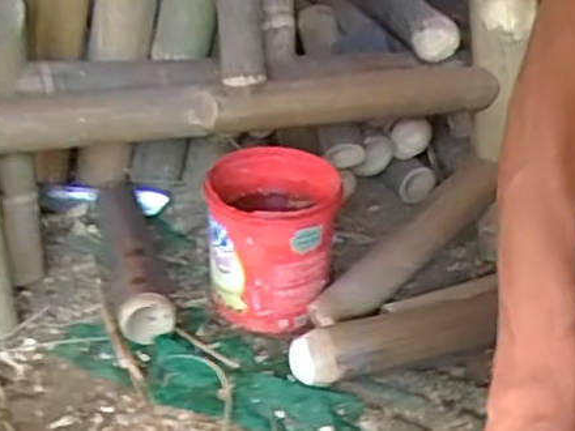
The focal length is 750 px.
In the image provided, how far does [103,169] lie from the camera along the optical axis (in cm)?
101.6

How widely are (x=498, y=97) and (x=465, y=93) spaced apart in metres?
0.038

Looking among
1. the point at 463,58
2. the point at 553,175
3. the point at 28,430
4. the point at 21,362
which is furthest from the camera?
the point at 463,58

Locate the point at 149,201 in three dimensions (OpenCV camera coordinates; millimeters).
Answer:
(-181, -18, 984)

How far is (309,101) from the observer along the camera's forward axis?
0.798 metres

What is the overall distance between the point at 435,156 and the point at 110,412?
0.599 m

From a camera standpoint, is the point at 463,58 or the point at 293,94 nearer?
the point at 293,94

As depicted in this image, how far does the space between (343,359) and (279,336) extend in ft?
0.384

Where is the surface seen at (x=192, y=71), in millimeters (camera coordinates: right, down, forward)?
(-100, -153, 795)

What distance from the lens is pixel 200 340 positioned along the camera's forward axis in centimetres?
76.1

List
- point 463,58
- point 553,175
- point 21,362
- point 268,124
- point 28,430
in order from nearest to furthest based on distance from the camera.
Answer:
point 553,175 < point 28,430 < point 21,362 < point 268,124 < point 463,58

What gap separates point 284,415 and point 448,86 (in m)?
0.433

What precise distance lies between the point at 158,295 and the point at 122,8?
32.8cm

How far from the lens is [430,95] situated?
870 mm

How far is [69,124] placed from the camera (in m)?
0.731

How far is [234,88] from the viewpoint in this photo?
0.779 m

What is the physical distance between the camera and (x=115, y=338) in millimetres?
754

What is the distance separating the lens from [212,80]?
31.13 inches

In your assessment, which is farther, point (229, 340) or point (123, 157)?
point (123, 157)

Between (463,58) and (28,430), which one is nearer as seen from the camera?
(28,430)

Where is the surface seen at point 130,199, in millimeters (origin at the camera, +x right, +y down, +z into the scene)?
(-199, -21, 949)

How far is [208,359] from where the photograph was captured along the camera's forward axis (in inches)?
28.29

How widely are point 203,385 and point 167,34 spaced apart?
0.413 meters
